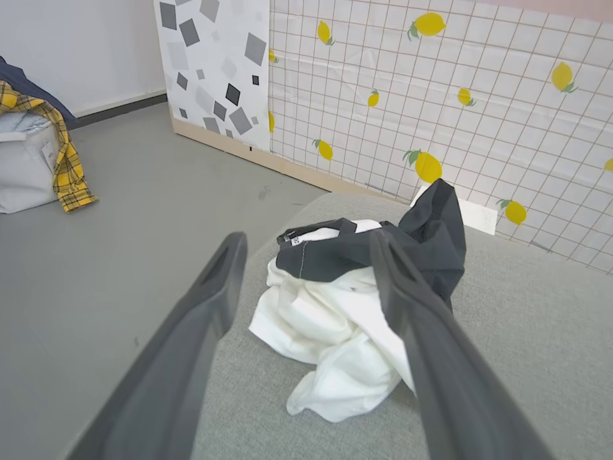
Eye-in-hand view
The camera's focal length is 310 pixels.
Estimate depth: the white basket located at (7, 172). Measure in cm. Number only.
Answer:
84.5
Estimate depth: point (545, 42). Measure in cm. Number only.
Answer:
63.3
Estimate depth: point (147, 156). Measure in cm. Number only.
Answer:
125.5
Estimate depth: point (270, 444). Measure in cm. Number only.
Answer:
22.1
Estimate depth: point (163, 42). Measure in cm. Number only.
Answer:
112.1
